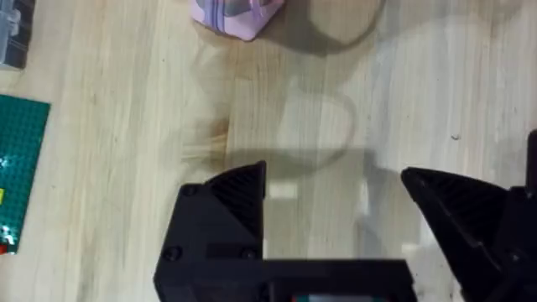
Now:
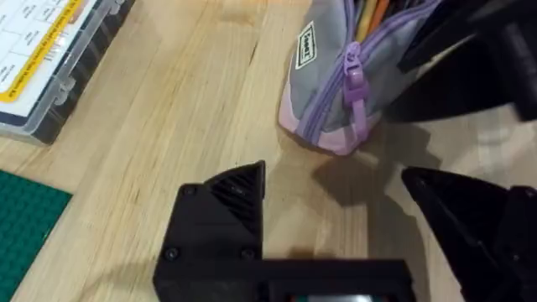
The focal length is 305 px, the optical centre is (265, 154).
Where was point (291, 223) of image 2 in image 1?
[211, 101]
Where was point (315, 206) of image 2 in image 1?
[229, 85]
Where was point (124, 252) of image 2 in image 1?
[95, 138]
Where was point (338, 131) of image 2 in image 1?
[233, 17]
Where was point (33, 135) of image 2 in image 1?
[5, 63]
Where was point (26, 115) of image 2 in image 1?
out of view
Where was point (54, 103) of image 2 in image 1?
[10, 35]
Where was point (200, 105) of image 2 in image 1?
[127, 13]
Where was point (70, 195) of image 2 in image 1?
[49, 105]
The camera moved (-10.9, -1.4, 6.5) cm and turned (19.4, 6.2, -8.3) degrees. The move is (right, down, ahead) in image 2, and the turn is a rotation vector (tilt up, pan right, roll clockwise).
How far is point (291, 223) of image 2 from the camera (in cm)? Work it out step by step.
In image 1: (211, 101)
Lens distortion: small
Without the rotation = (211, 101) rotated by (-19.4, -6.2, 8.3) degrees = (177, 195)
Parallax in x = 177 - 291 = -114 px
Pixels from centre = 177 - 265 = -88 px
Depth = (focal length * move right - pixels from centre * move ahead) / parallax = (305 * (-10.9) - (-88) * 6.5) / (-114) = (-3324.5 - (-572)) / (-114) = -2752.5 / (-114) = 24.1 cm
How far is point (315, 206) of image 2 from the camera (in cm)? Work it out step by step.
In image 1: (229, 85)
Lens distortion: small
Without the rotation = (229, 85) rotated by (-19.4, -6.2, 8.3) degrees = (199, 182)
Parallax in x = 199 - 315 = -116 px
Pixels from centre = 199 - 265 = -66 px
Depth = (focal length * move right - pixels from centre * move ahead) / parallax = (305 * (-10.9) - (-66) * 6.5) / (-116) = (-3324.5 - (-429)) / (-116) = -2895.5 / (-116) = 25.0 cm
